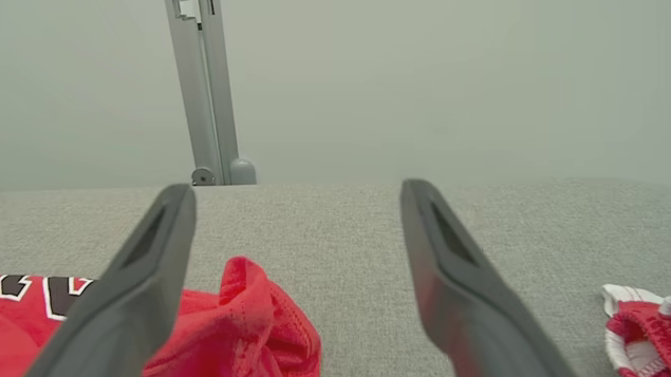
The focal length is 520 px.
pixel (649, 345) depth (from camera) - 282 mm
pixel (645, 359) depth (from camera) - 278 mm
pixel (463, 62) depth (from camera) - 738 mm
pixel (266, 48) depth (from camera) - 728 mm
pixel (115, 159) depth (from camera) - 793 mm
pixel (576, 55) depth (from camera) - 735 mm
